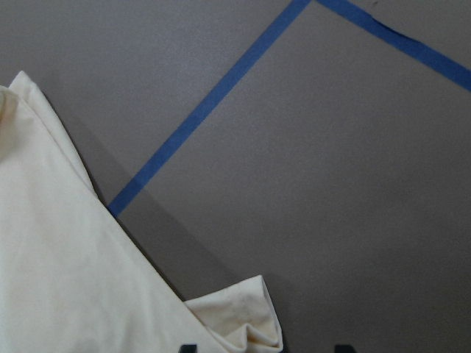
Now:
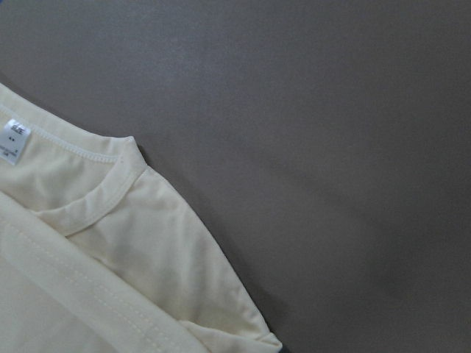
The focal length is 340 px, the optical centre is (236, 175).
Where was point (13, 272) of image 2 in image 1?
out of view
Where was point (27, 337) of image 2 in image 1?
out of view
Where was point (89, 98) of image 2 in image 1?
out of view
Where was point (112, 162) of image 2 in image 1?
out of view
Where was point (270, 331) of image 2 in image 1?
out of view
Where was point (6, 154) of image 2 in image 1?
out of view
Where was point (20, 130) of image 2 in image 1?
out of view
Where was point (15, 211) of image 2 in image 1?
out of view
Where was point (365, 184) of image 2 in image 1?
out of view
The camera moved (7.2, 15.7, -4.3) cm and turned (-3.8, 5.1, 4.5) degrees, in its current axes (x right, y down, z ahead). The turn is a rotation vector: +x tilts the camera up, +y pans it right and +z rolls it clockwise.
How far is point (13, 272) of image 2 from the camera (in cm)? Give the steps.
In image 1: out of view, so can't triangulate
Depth by eye ≈ 20.8 cm
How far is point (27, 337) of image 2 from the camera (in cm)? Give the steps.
In image 1: out of view, so can't triangulate
Depth by eye ≈ 20.0 cm
